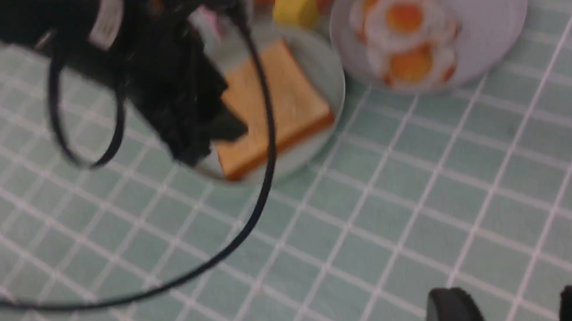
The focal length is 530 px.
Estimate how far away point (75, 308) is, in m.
0.500
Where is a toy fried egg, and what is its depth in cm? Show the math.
Position in the image: (409, 23)
Edges: (364, 23), (458, 23)
Apparent size = 458 - 364 = 94 px
Actual size ≈ 9.2 cm
Distance from the camera = focal length × actual size / apparent size = 530 × 9.2 / 94 = 51.9 cm
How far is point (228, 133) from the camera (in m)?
0.421
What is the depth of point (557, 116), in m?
0.457
